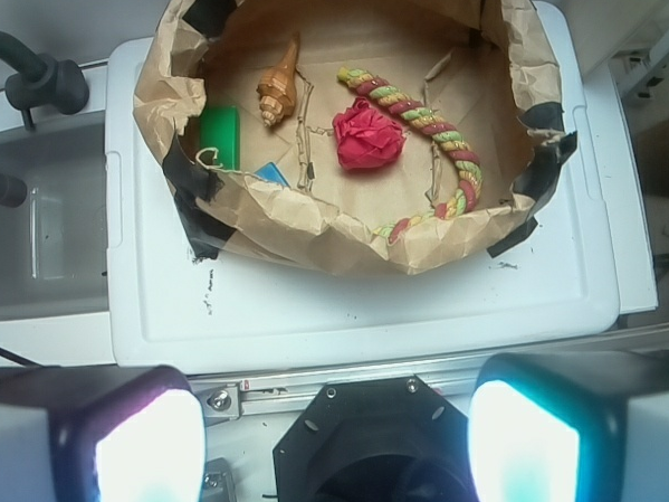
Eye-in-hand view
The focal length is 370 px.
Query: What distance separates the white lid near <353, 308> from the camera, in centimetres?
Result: approx. 29.2 cm
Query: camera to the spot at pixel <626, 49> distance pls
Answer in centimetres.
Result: approx. 26.4 cm
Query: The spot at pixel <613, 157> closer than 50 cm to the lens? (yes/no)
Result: yes
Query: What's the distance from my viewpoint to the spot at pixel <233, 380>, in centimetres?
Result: approx. 28.5 cm
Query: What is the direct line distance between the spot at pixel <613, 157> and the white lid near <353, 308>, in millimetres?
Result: approx. 257 mm
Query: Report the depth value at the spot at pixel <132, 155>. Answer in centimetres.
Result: approx. 30.7 cm
